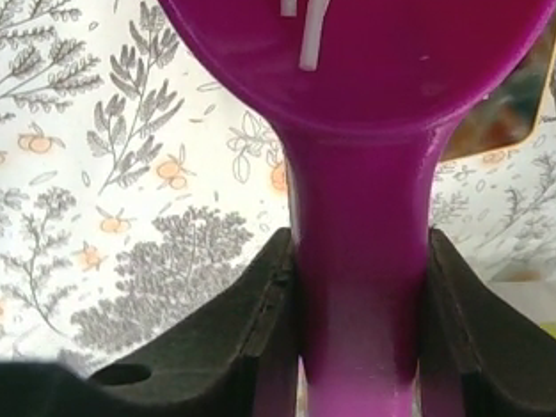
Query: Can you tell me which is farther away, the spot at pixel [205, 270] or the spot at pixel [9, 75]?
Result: spot at pixel [205, 270]
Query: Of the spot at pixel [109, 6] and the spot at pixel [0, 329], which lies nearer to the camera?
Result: spot at pixel [109, 6]
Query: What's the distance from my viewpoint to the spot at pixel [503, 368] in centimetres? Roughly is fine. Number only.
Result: 7
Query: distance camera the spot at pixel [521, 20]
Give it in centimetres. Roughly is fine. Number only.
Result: 9
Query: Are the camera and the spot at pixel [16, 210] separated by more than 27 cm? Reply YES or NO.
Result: YES
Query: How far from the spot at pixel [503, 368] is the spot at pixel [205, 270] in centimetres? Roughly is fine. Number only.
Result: 36
